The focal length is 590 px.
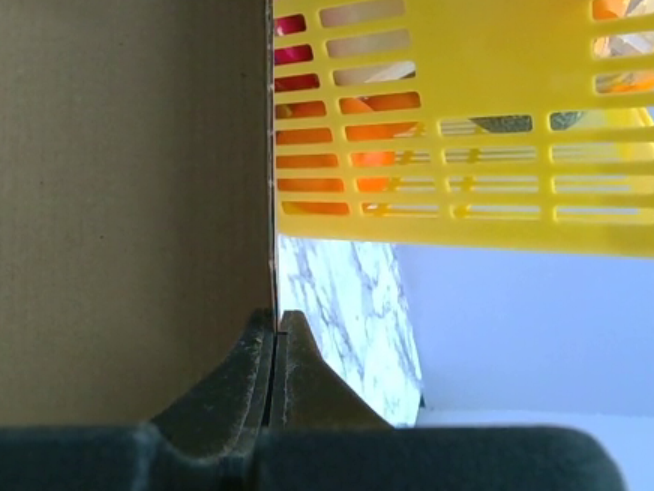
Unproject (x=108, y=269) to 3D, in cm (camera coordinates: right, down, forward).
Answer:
(-6.9, 0.8, 18.2)

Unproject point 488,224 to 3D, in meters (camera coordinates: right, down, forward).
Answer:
(0.081, -0.011, 0.302)

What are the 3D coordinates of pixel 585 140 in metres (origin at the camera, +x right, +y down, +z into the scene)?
(0.113, -0.046, 0.260)

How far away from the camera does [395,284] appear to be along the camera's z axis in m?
0.674

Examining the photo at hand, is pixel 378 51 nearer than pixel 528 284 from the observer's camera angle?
Yes

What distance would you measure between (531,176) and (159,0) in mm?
183

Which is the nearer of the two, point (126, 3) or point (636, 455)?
point (126, 3)

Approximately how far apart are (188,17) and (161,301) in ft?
0.298

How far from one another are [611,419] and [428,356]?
0.223 meters

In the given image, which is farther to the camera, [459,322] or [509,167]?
[459,322]

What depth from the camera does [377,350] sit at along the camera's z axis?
59.1cm

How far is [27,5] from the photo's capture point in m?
0.188

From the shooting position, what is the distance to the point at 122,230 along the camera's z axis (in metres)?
0.183

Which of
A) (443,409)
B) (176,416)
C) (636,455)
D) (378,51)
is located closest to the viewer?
(176,416)

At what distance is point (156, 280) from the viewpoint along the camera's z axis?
0.182 m

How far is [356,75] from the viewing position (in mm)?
288

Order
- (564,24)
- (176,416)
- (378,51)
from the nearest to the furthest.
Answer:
(176,416) < (564,24) < (378,51)

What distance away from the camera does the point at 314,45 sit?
28.3 centimetres

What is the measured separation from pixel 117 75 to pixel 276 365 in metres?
0.126

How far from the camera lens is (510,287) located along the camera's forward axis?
0.673 m

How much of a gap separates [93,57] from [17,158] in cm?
4.1

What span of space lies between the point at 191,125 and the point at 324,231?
174 mm

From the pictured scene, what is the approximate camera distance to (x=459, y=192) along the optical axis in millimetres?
299
